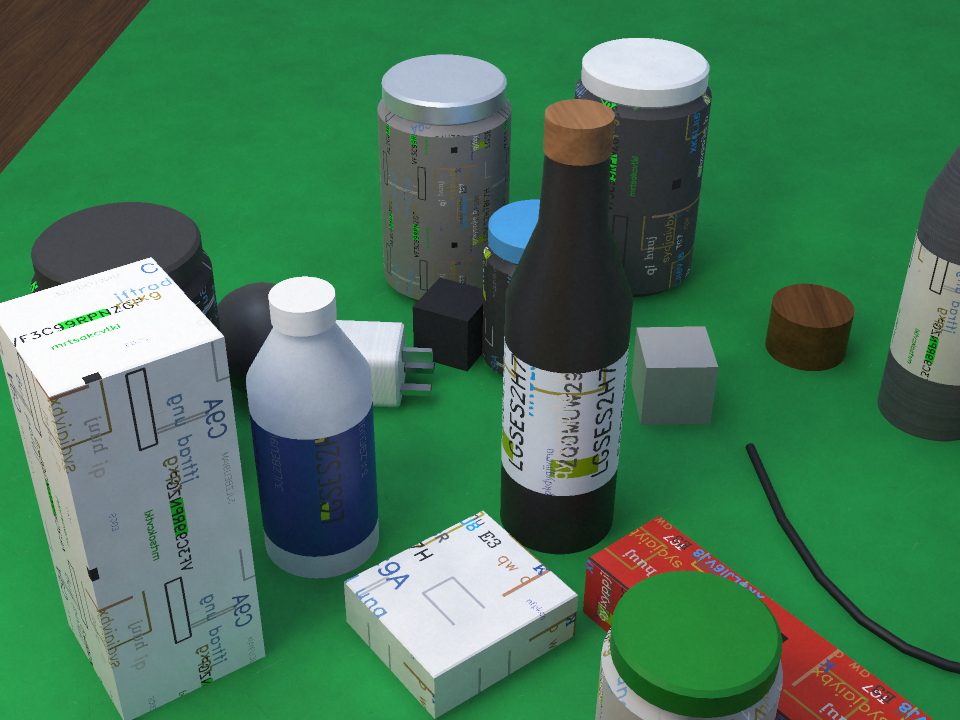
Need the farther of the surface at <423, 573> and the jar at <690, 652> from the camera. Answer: The surface at <423, 573>
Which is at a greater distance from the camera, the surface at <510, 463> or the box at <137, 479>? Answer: The surface at <510, 463>
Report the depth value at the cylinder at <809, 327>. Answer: ~78.1 cm
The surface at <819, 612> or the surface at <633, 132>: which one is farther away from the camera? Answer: The surface at <633, 132>
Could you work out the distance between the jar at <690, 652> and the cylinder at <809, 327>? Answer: ~34.1 cm
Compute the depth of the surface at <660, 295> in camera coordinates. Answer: ~86.6 cm
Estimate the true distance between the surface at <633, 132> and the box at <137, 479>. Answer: ~40.4 cm
